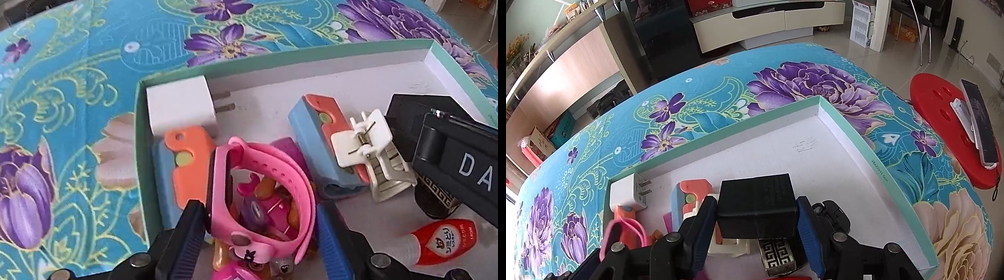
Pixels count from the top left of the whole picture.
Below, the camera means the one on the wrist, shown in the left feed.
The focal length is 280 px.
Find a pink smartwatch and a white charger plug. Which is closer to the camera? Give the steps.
Pink smartwatch: pixel (266, 190), depth ≈ 13.8 cm
White charger plug: pixel (184, 104), depth ≈ 17.2 cm
Compare the depths: 13.8 < 17.2
Closer: pink smartwatch
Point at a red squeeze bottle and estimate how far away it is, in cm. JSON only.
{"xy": [443, 243], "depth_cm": 13.2}
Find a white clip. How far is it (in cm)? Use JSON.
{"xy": [370, 149], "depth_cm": 14.3}
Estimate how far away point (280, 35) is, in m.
0.261
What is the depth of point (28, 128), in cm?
17.7
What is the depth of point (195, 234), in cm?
9.8
